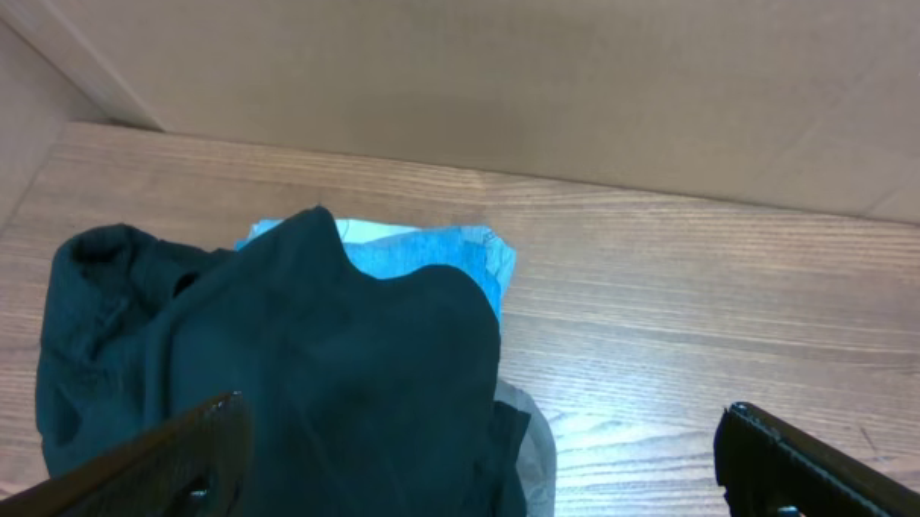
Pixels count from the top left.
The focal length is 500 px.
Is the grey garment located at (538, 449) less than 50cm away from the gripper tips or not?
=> Yes
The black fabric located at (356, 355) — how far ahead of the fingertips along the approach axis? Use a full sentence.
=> The black fabric located at (356, 355) lies ahead of the gripper tips, along the gripper axis, by 15.2cm.
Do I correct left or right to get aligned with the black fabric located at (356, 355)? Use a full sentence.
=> To line up with the black fabric located at (356, 355), the gripper must shift left.
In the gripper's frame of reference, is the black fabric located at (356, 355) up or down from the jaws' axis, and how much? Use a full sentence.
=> The up/down offset of the black fabric located at (356, 355) from the tool axis, in the end effector's frame, is 10.7cm down.
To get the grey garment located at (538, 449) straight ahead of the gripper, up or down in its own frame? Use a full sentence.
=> In gripper coordinates, the vertical direction toward the grey garment located at (538, 449) is down.
